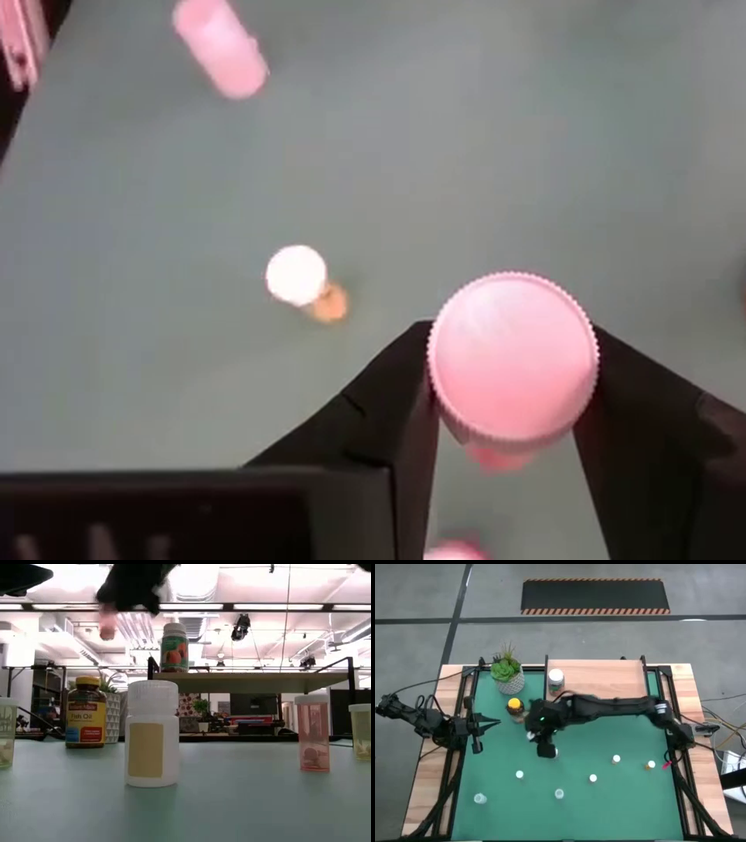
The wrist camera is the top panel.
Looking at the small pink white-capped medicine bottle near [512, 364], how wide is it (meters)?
0.027 m
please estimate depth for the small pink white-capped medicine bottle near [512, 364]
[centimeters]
8.7 cm
